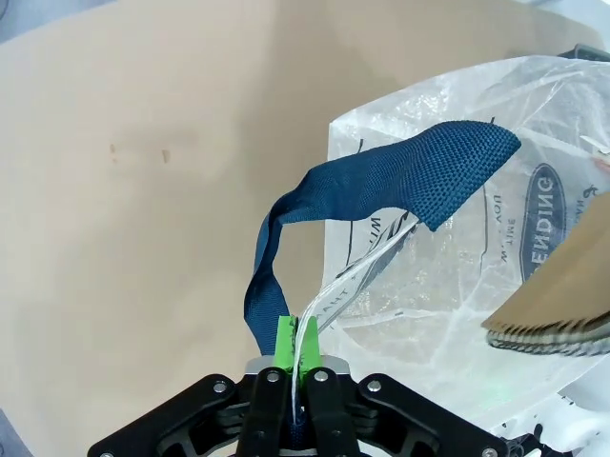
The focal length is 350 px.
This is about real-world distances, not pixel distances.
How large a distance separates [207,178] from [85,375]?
293 millimetres

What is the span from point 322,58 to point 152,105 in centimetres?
20.4

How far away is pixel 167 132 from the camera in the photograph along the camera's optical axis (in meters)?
0.35

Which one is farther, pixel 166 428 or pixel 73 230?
pixel 73 230

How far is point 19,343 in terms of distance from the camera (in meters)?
0.32

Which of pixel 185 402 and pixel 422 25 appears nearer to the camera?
pixel 185 402

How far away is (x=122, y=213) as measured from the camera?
351mm

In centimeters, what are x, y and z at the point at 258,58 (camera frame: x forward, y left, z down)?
(36.5, 4.5, -20.6)

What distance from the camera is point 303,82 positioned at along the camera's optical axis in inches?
14.85

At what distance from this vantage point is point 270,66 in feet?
1.21

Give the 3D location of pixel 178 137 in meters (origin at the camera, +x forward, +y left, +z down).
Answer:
(0.357, 0.131, -0.109)

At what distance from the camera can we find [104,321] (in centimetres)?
35.6

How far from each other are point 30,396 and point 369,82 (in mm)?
603

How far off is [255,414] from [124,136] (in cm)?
35.4

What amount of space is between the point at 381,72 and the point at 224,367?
1.334ft

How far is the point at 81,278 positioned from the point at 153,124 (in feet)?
0.64

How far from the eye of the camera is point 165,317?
37.5 centimetres

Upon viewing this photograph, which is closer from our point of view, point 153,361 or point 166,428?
point 166,428

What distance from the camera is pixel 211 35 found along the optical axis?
0.35m

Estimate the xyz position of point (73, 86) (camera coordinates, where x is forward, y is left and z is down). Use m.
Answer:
(0.316, 0.260, -0.174)

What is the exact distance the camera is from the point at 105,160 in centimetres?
33.9
